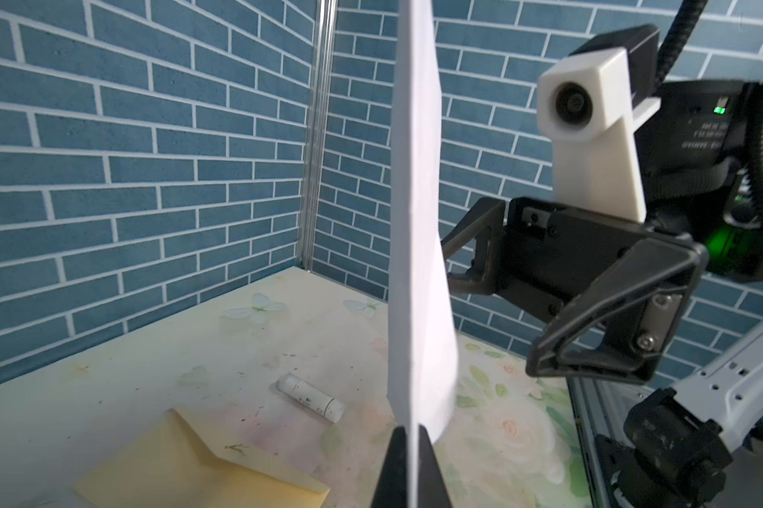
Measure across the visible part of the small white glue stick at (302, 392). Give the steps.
Physical size ≈ 10.6 cm
Edges: (279, 378), (341, 415)
Size in the image = √((341 − 279)² + (415 − 378)²) = 72 px
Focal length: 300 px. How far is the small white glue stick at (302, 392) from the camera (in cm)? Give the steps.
Distance from the camera = focal length × physical size ÷ size in the image = 300 × 10.6 ÷ 72 = 44.2 cm
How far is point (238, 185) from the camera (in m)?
0.612
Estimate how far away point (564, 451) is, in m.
0.459
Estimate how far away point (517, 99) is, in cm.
59.6
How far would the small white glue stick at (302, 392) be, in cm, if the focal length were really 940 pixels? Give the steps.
Distance from the camera = focal length × physical size ÷ size in the image = 940 × 10.6 ÷ 72 = 138.4 cm
